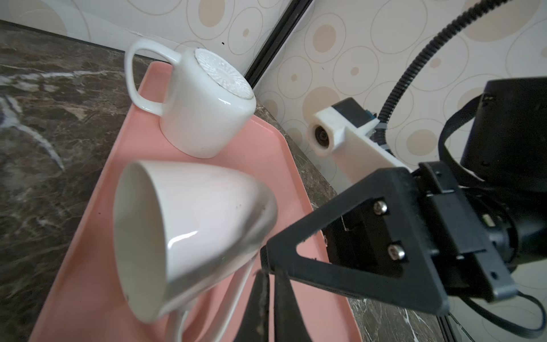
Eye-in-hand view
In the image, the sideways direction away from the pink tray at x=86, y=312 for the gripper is right.
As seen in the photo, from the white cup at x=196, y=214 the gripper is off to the right.
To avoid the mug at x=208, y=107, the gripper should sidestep right.
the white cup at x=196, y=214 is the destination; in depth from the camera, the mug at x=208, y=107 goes closer
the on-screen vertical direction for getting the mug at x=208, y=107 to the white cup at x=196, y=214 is down
